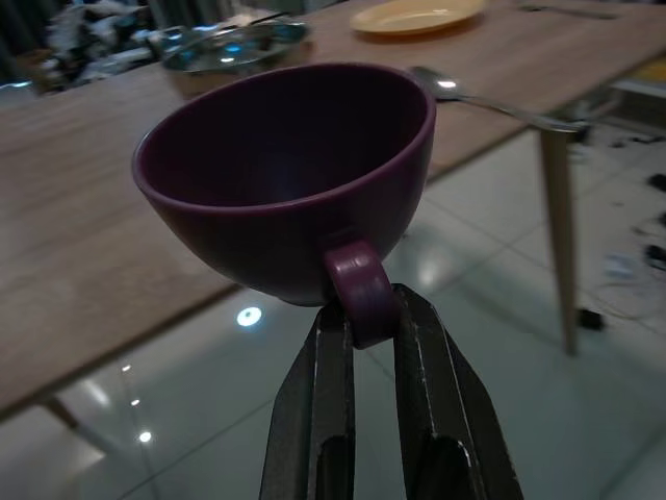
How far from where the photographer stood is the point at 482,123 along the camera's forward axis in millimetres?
332

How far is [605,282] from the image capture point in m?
1.050

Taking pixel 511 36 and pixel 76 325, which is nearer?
pixel 76 325

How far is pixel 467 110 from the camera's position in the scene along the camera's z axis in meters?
0.352

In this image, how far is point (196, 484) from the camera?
818 mm

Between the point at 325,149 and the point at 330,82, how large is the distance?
2.6cm

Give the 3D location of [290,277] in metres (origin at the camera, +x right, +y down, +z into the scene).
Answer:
(-0.012, 0.007, 0.111)

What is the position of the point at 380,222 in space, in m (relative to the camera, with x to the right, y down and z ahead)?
(0.011, -0.007, 0.109)

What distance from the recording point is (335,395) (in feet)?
0.232

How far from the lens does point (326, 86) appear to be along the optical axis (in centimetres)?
15.7

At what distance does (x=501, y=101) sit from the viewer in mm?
354

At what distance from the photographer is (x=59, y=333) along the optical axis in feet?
0.732

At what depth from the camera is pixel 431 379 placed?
0.237 ft

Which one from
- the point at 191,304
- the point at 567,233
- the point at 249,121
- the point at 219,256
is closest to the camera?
the point at 219,256

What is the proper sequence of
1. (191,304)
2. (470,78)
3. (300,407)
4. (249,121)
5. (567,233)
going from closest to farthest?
(300,407) → (249,121) → (191,304) → (470,78) → (567,233)

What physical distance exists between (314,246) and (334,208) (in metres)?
0.012

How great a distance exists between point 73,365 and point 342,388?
188 mm

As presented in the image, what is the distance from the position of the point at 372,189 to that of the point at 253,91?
0.088m

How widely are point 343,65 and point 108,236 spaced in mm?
218

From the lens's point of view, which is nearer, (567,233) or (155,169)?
(155,169)

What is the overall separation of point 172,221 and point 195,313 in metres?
0.129

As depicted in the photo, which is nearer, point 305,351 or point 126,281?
point 305,351

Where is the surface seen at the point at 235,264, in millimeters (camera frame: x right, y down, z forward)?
(-26, 4, 110)
